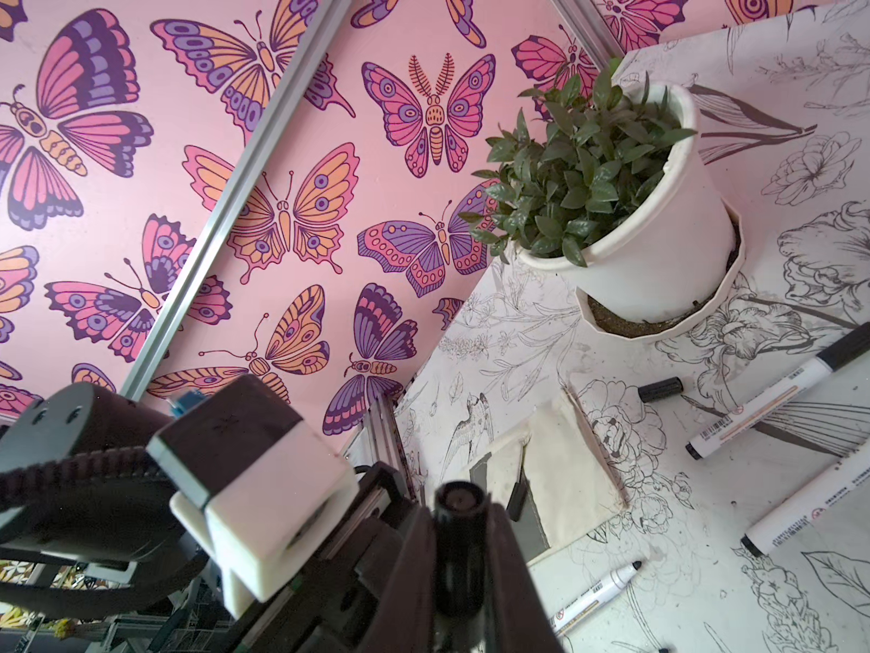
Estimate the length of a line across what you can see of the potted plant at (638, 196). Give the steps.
Physical span ~ 22.0 cm
Opposite edges: (501, 131), (735, 242)
Span in the image = sqrt((735 - 501)**2 + (242 - 131)**2) = 259 px
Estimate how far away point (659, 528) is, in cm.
28.9
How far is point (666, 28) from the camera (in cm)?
52.9
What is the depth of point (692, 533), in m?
0.271
